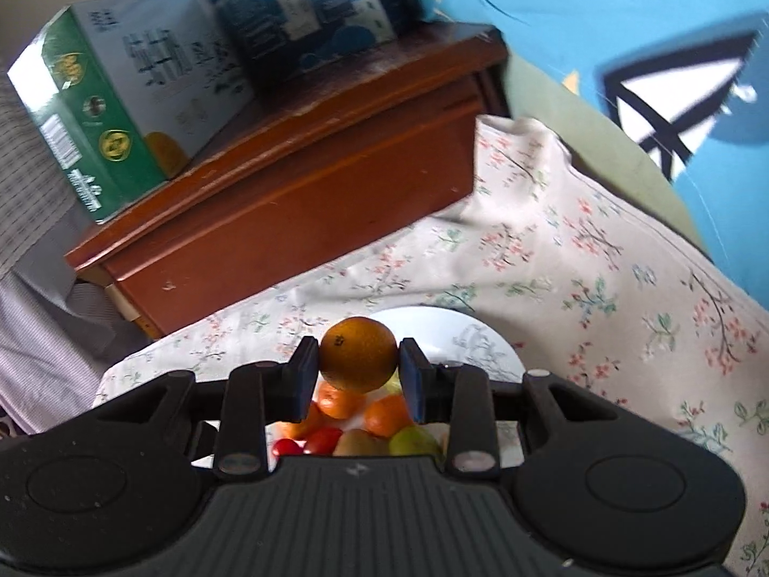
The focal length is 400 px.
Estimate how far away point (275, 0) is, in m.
0.457
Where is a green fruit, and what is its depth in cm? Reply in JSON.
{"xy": [413, 440], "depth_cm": 20.6}
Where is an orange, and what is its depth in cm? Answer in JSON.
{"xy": [356, 350], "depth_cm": 13.7}
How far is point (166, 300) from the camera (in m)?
0.418
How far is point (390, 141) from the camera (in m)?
0.341
